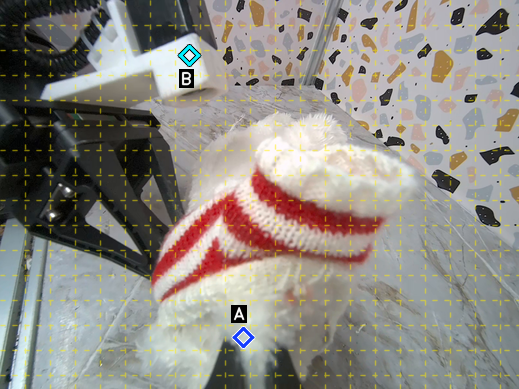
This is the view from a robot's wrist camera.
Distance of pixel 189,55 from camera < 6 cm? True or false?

False.

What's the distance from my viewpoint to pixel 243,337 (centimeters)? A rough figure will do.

6 cm.

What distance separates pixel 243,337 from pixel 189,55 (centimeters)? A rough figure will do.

10 cm.

